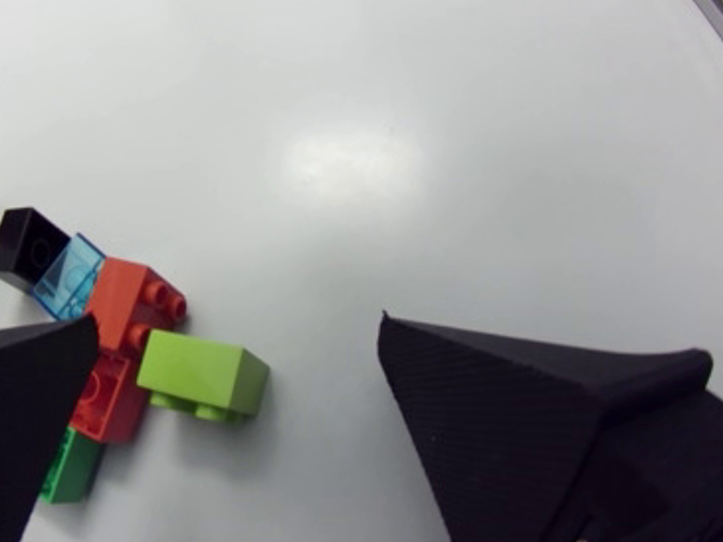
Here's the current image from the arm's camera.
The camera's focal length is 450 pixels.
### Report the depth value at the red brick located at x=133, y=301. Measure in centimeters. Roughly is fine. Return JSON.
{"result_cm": 13}

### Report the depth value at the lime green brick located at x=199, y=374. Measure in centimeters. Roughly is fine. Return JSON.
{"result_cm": 12}

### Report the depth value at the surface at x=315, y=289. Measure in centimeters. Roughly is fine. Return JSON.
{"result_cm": 16}

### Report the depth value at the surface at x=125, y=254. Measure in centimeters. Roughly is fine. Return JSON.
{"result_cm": 18}

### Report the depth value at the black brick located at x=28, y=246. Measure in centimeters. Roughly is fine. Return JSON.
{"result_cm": 15}

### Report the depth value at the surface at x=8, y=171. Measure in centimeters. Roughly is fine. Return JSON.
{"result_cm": 20}

